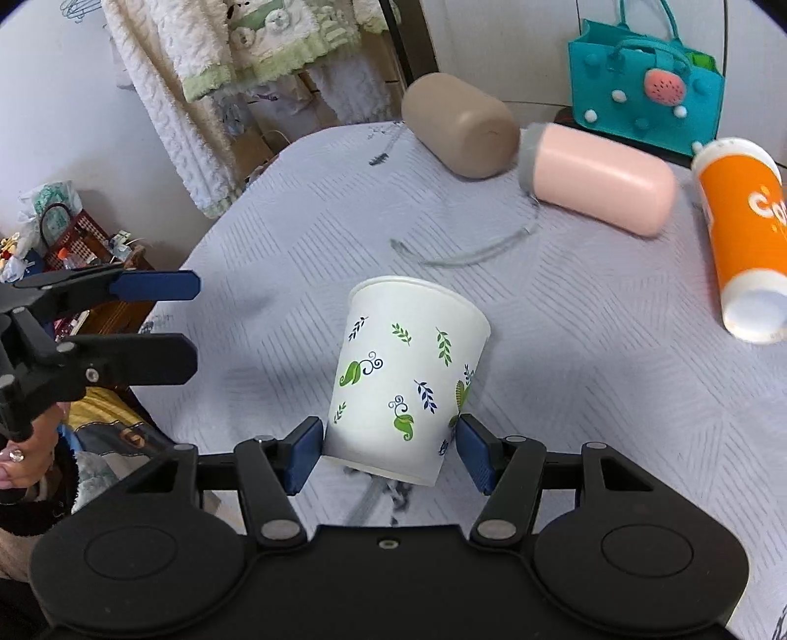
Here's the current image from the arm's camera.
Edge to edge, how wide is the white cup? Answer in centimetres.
5.1 cm
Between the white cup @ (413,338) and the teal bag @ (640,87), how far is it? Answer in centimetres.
66.0 cm
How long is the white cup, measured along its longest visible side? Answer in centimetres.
7.3 cm
